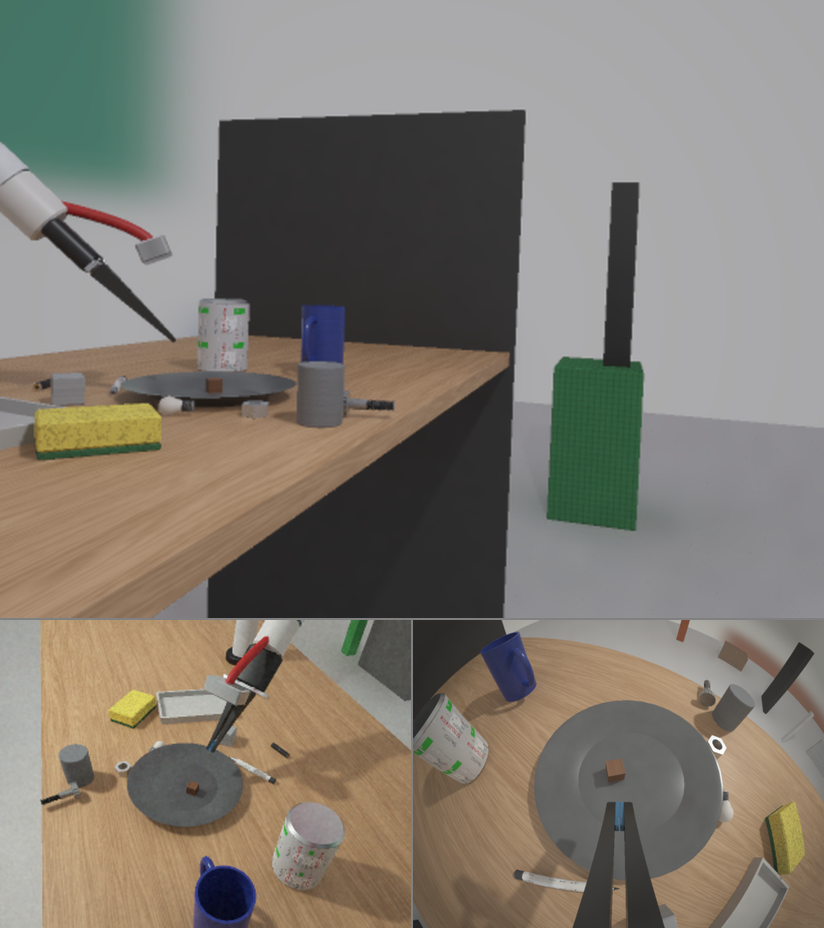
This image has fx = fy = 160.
Hey, which is nearer the camera, the pen at <551, 881> or the bolt at <707, 695>? Use a full sentence.
Of the pen at <551, 881> and the bolt at <707, 695>, the one in front from the camera's view is the pen.
Need the closer of the cylinder at <733, 707> and the bulb at <726, 808> to the camera. Use a full sentence.
Of the two, the cylinder at <733, 707> and the bulb at <726, 808>, the one nearest the camera is the bulb.
Depth of the can at <451, 740> from the viewer in inches? Use a full sentence.
The camera is separated from the can at <451, 740> by 4.2 inches.
Looking at this photo, what's the depth of the point at <474, 779> in inches? Use a full sentence.
From the lens, the point at <474, 779> is about 6.3 inches away.
